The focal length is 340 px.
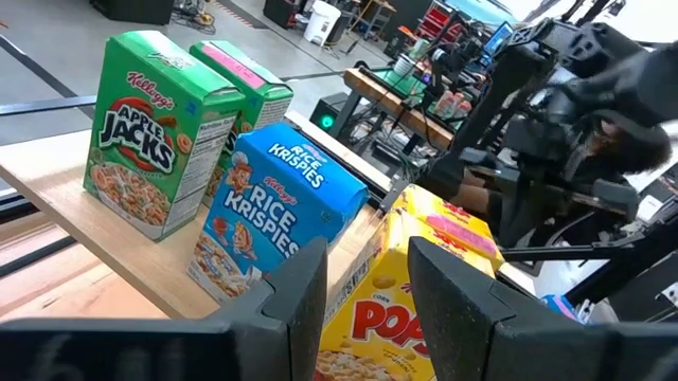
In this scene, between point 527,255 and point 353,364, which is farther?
point 527,255

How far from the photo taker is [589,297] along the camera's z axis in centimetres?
66.1

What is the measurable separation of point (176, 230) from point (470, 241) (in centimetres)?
21.6

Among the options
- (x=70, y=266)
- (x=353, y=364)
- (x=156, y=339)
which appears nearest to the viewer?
(x=156, y=339)

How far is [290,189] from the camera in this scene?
0.185m

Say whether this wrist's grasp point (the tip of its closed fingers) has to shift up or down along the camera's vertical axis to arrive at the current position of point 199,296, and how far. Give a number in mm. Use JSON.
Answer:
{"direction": "down", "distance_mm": 53}

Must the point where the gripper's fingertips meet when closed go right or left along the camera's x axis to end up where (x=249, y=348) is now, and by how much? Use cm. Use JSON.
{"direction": "left", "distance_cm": 2.0}

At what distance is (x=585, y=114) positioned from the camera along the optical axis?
0.341 meters

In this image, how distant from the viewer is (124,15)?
9.321ft

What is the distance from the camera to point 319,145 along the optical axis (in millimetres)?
832

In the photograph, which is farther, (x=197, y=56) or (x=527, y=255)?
(x=527, y=255)

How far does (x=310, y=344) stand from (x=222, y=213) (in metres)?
0.152

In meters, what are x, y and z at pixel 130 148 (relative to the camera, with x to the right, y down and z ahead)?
(-0.140, -0.030, 0.227)

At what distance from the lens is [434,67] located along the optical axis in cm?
173.5

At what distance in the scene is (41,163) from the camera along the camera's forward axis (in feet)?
0.841

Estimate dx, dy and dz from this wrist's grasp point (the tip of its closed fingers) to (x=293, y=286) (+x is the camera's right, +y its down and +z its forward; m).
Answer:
(-0.020, 0.000, -0.039)

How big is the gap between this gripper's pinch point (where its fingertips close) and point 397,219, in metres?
0.091

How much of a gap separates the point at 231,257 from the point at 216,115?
0.091 metres

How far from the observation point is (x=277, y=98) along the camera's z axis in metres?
0.256

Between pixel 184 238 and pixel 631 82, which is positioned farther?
pixel 631 82

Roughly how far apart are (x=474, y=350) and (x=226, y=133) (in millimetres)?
221

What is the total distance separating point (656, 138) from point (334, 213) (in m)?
0.339

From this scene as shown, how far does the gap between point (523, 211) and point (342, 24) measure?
5.092m

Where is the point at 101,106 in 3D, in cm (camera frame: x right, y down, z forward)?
(-15.7, -5.7, 22.2)

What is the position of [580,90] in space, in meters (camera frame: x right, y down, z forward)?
(0.243, -0.105, 0.346)

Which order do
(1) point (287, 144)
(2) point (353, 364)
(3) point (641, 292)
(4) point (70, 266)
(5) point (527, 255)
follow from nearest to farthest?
(1) point (287, 144) → (2) point (353, 364) → (4) point (70, 266) → (5) point (527, 255) → (3) point (641, 292)

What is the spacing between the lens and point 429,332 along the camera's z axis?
0.088m
